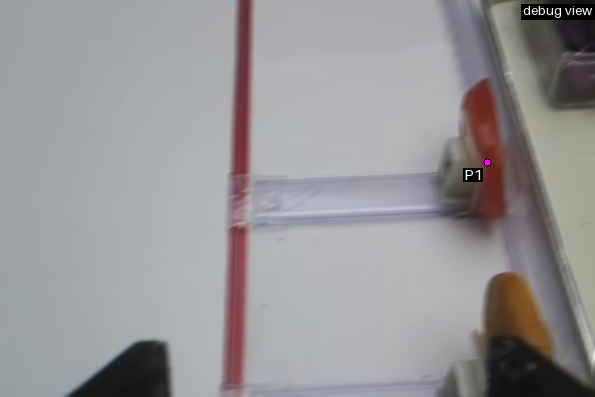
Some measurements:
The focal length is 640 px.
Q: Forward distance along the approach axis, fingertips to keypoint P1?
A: 24.5 cm.
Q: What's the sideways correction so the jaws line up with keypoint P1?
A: Right by 9.2 cm.
